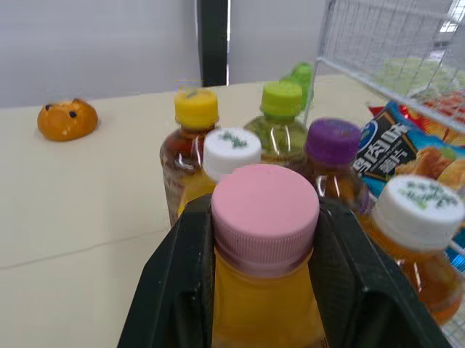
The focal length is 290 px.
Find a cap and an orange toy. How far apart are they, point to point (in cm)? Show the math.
Cap: at (265, 208), depth ≈ 8.1 cm
Orange toy: at (63, 121), depth ≈ 42.6 cm
Gap in the image plane ≈ 28.2 cm
Depth gap = 42.6 − 8.1 = 34.5 cm
Distance = √(gap in the image plane² + depth gap²) = √(28.2² + 34.5²) = 44.6 cm
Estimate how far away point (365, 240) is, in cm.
6.8
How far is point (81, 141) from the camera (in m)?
0.45
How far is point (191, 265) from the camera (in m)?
0.06
